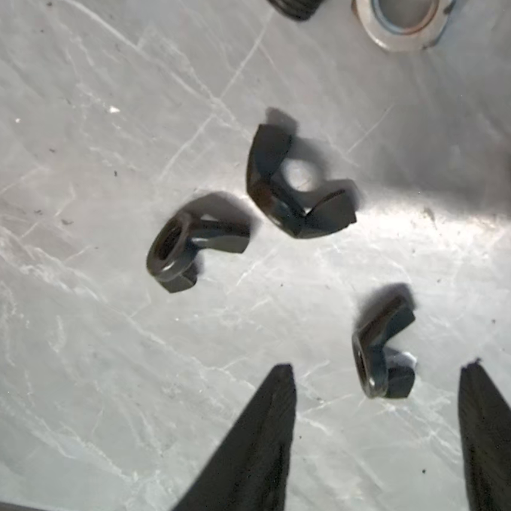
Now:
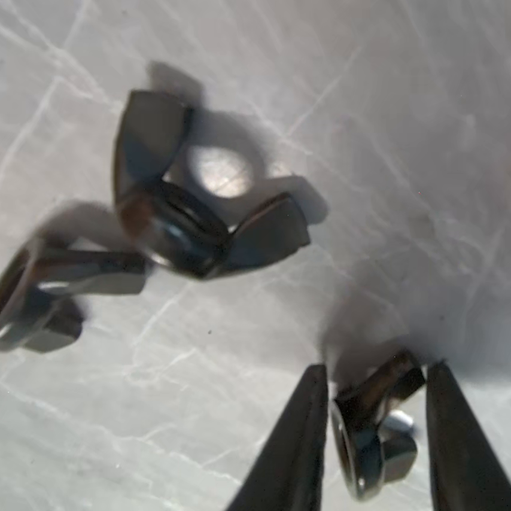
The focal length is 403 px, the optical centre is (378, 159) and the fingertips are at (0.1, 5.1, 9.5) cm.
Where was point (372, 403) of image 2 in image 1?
[376, 332]
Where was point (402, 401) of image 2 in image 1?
[397, 333]
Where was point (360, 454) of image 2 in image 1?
[372, 366]
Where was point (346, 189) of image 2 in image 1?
[379, 189]
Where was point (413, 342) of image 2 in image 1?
[419, 298]
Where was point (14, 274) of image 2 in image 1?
[171, 234]
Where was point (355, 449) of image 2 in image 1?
[369, 363]
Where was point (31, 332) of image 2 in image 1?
[178, 272]
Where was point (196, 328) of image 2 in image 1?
[273, 282]
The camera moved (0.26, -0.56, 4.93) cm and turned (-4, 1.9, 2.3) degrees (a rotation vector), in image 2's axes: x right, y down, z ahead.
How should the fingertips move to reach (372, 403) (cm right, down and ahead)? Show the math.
In image 1: (376, 332)
Lens distortion: small
Corrected for the turn = (376, 332) rotated by (4, -1.9, -2.3) degrees = (369, 300)
Disparity in y = 300 - 403 = -103 px
Pixels from centre = 300 - 159 = 141 px
Depth = (focal length · move down - pixels from centre · move ahead) / disparity = (403 · (-0.56) - 141 · 4.93) / (-103) = (-225.68 - 695.13) / (-103) = -920.81 / (-103) = 8.9 cm
Right of the camera ≈ -0.1 cm
Down from the camera ≈ 5.0 cm
From the fingertips = (right, down, depth) - fingertips = (-0.1, 5.0, 8.9) - (0.1, 5.1, 9.5) = (-0.2, -0.1, -0.6) cm
Between the fingers? yes
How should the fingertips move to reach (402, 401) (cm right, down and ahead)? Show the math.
In image 1: (397, 333)
Lens distortion: small
Corrected for the turn = (397, 333) rotated by (4, -1.9, -2.3) degrees = (390, 300)
Disparity in y = 300 - 401 = -101 px
Pixels from centre = 300 - 159 = 141 px
Depth = (focal length · move down - pixels from centre · move ahead) / disparity = (403 · (-0.56) - 141 · 4.93) / (-101) = (-225.68 - 695.13) / (-101) = -920.81 / (-101) = 9.1 cm
Right of the camera ≈ 0.6 cm
Down from the camera ≈ 5.1 cm
From the fingertips = (right, down, depth) - fingertips = (0.6, 5.1, 9.1) - (0.1, 5.1, 9.5) = (0.5, 0.0, -0.4) cm
Between the fingers? yes
